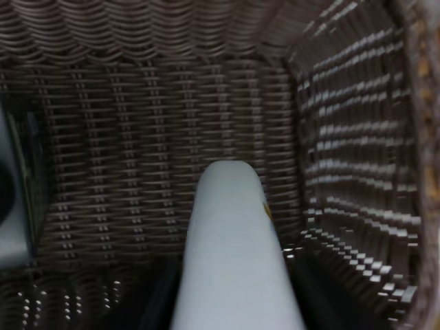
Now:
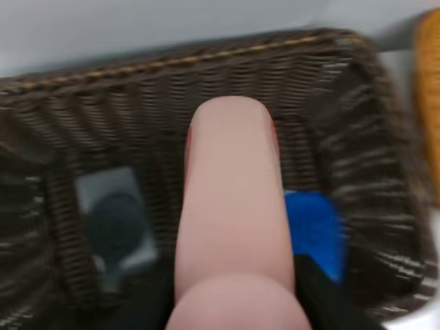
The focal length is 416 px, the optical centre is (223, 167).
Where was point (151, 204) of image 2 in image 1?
[62, 152]
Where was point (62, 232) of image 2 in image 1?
out of view
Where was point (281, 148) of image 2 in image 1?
[253, 100]
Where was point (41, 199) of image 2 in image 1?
out of view
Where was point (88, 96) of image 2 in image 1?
out of view
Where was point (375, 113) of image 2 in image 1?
[397, 74]
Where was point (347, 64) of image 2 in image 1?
out of view
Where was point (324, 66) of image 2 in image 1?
out of view
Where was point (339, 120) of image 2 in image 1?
[339, 74]
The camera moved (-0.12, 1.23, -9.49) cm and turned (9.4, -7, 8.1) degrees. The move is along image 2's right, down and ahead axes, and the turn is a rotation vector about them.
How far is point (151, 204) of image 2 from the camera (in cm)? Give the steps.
Same point in image 1: (62, 152)
Lens distortion: small
Without the rotation = (62, 152) rotated by (-9.4, 7, -8.1) degrees = (121, 238)
Disparity in y = 238 - 204 = 34 px
Pixels from centre = 238 - 167 = 71 px
Depth = (focal length * move down - pixels from centre * move ahead) / disparity = (416 * 1.23 - 71 * (-9.49)) / 34 = (511.68 - (-673.79)) / 34 = 1185.47 / 34 = 34.9 cm
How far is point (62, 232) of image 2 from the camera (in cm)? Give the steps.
Same point in image 1: out of view, so can't triangulate
Depth: about 33.6 cm
